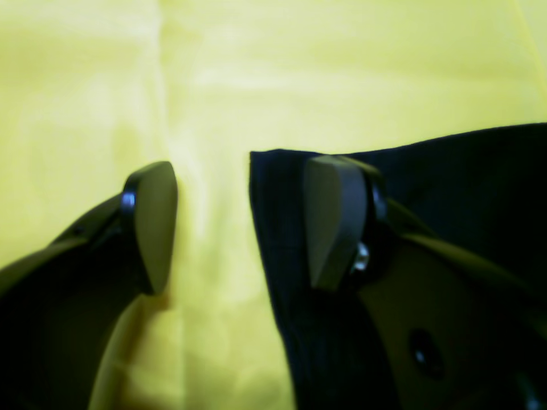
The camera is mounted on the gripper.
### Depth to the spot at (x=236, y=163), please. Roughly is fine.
It's 13 centimetres away.

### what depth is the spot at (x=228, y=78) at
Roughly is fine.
Its depth is about 14 centimetres.

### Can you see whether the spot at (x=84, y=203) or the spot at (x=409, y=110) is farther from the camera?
the spot at (x=409, y=110)

